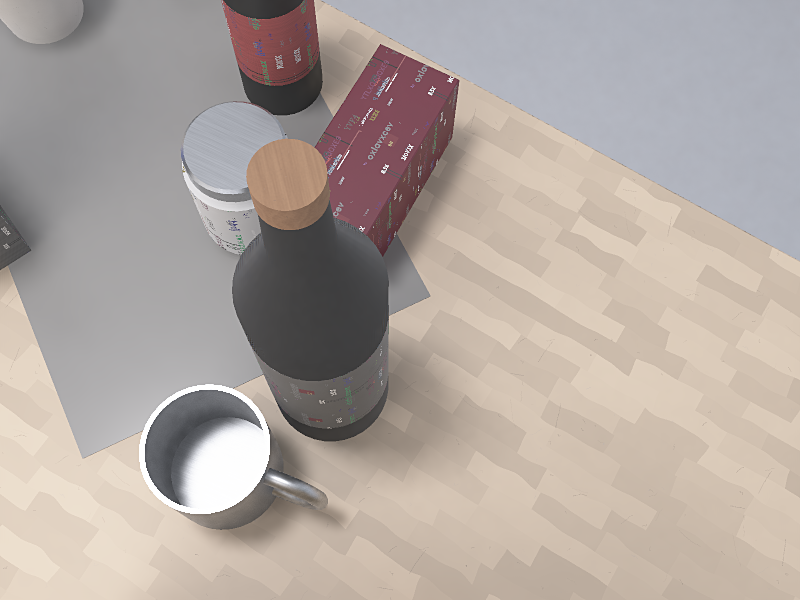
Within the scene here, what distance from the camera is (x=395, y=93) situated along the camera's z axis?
621 mm

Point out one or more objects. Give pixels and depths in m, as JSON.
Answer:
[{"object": "mug", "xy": [217, 459], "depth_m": 0.611}, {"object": "box", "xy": [387, 142], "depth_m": 0.608}]

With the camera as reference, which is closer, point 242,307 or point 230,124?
point 242,307

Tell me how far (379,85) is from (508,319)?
18.1 cm

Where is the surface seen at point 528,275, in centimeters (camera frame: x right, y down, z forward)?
(9.0, -1.7, 66.2)

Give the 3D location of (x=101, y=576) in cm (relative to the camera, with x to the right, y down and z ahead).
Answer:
(-18.6, 17.3, 58.9)

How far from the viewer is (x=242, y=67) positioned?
0.662m

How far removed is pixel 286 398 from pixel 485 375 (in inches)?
6.29

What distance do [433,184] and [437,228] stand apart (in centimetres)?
3.5

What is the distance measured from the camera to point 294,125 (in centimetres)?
70.0

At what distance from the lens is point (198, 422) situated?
0.612 meters

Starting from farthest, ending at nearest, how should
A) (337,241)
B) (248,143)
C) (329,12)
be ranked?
(329,12) → (248,143) → (337,241)

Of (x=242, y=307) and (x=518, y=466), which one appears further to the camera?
(x=518, y=466)

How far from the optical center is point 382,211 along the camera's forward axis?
1.950 feet

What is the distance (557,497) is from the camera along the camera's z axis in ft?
1.998

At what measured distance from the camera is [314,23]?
2.093 feet

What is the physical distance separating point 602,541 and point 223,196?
32.2 cm

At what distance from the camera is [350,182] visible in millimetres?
598
